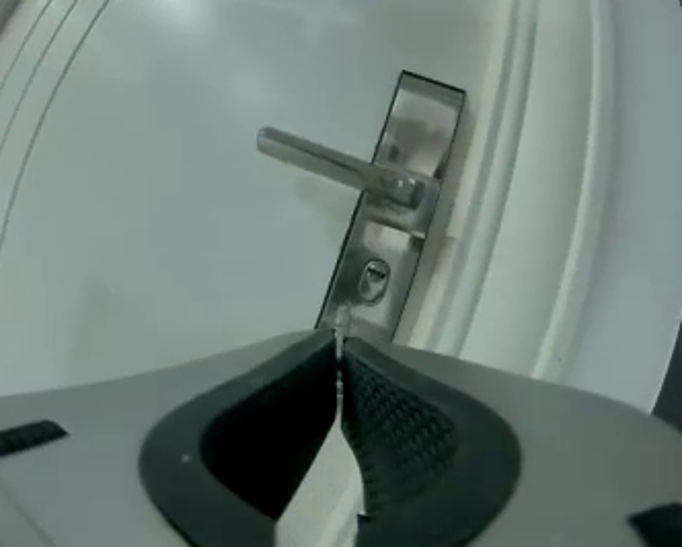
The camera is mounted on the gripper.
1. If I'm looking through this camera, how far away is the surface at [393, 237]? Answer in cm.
28.2 centimeters.
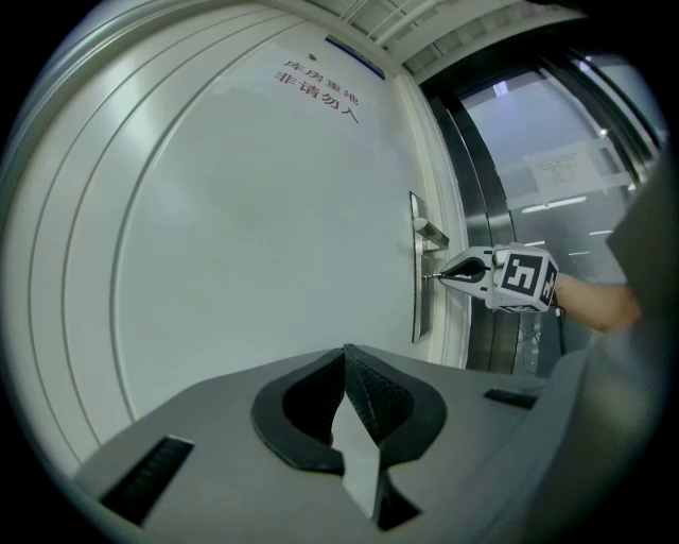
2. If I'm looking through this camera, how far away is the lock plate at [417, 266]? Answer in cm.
31.6 centimeters.
